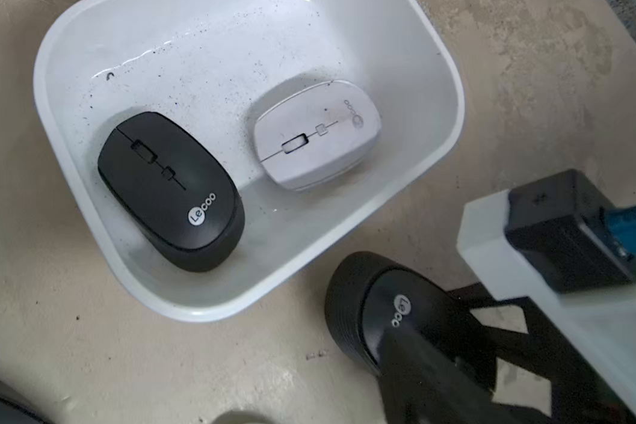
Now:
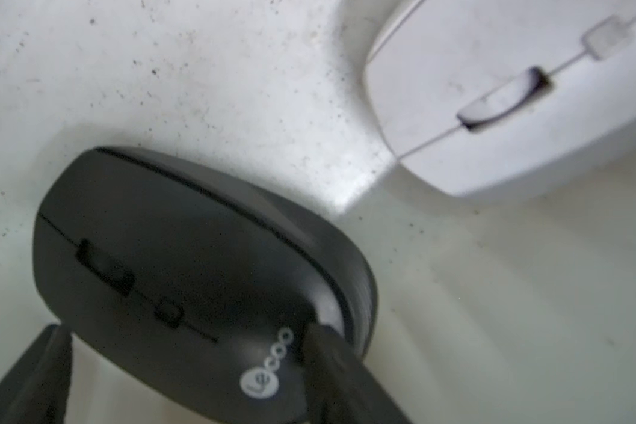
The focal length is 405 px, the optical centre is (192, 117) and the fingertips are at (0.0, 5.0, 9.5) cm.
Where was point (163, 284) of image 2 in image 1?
[169, 162]
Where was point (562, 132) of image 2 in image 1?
[312, 159]
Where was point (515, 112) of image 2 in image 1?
[298, 149]
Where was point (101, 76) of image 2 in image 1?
[155, 96]
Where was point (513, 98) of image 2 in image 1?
[298, 144]
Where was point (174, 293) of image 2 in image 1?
[173, 166]
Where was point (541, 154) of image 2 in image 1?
[306, 167]
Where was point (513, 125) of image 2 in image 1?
[298, 153]
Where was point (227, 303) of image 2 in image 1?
[193, 176]
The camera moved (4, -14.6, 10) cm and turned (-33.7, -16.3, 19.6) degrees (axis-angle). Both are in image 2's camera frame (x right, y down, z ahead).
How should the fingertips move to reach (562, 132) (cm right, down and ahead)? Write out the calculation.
Same point in image 1: (312, 159)
Lens distortion: small
With the camera's turn undone = (312, 159) rotated by (33.7, 16.3, -19.6) degrees = (450, -195)
Disparity in y = -195 - 132 = -327 px
Pixels from centre = -195 - 117 = -312 px
Depth = (focal length · move down - pixels from centre · move ahead) / disparity = (405 · (-14.6) - (-312) · 10) / (-327) = (-5913 - (-3120)) / (-327) = -2793 / (-327) = 8.5 cm
Right of the camera = (x - centre x) · depth / focal length = (562 - 192) · 8.5 / 405 = 7.8 cm
Down from the camera = (y - centre y) · depth / focal length = (132 - 117) · 8.5 / 405 = 0.3 cm
Offset = (right, down, depth) - fingertips = (7.8, 0.3, 8.5) - (0.0, 5.0, 9.5) = (7.8, -4.7, -1.0) cm
If I closed now, would that point be between the fingertips? no
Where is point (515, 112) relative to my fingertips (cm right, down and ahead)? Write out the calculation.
Same point in image 1: (298, 149)
Lens distortion: small
With the camera's turn undone = (298, 149) rotated by (33.7, 16.3, -19.6) degrees = (427, -201)
Disparity in y = -201 - 112 = -313 px
Pixels from centre = -201 - 117 = -318 px
Depth = (focal length · move down - pixels from centre · move ahead) / disparity = (405 · (-14.6) - (-318) · 10) / (-313) = (-5913 - (-3180)) / (-313) = -2733 / (-313) = 8.7 cm
Right of the camera = (x - centre x) · depth / focal length = (515 - 192) · 8.7 / 405 = 6.9 cm
Down from the camera = (y - centre y) · depth / focal length = (112 - 117) · 8.7 / 405 = -0.1 cm
Offset = (right, down, depth) - fingertips = (6.9, -0.1, 8.7) - (0.0, 5.0, 9.5) = (6.9, -5.1, -0.8) cm
If I closed now, would that point be between the fingertips? no
